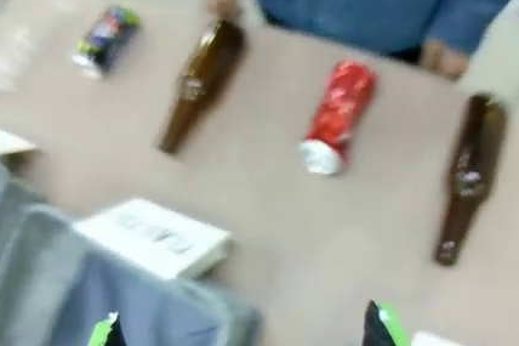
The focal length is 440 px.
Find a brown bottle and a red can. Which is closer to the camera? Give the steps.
Brown bottle: at (211, 64), depth ~ 53.3 cm
Red can: at (352, 83), depth ~ 46.3 cm
Depths: 46.3 < 53.3
Answer: red can
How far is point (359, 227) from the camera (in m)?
0.460
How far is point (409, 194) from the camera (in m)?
0.454
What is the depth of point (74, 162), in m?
0.603
